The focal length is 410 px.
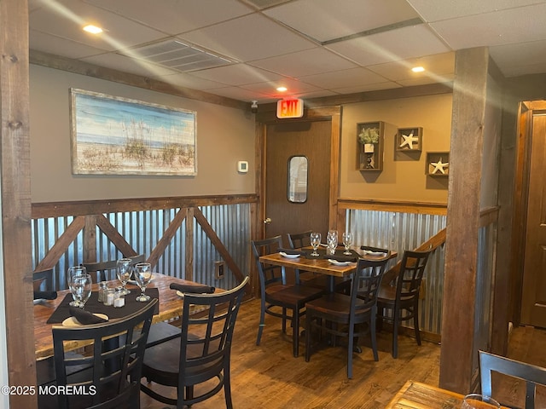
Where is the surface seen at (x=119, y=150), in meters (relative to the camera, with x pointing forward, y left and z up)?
(3.74, 1.41, 0.50)

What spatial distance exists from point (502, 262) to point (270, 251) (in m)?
2.66

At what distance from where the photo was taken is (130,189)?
3.87 metres

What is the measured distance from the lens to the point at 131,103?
383 centimetres

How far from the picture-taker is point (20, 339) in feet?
4.29

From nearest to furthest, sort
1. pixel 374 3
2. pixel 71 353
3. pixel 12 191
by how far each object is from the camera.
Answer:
pixel 12 191 → pixel 374 3 → pixel 71 353

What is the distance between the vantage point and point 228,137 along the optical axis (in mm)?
4930

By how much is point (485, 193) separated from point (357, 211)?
69.1 inches

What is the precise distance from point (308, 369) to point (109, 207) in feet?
7.36

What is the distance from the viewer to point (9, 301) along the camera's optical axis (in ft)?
4.19

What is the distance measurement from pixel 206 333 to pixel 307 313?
147cm

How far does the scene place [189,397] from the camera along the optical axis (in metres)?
2.60

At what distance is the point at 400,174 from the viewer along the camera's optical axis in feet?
14.0

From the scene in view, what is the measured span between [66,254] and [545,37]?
3.77 m

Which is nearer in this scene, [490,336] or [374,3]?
[374,3]

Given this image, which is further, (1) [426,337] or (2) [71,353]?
(1) [426,337]

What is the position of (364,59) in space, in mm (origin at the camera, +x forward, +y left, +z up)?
(3137, -707, 1122)

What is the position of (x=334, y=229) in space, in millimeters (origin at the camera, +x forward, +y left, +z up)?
(4703, -715, -291)

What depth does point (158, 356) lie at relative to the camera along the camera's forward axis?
8.03 ft

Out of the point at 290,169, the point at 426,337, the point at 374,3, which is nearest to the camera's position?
the point at 374,3

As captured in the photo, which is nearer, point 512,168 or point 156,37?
point 156,37

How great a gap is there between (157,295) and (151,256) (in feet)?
5.05

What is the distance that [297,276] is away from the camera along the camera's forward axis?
423 cm
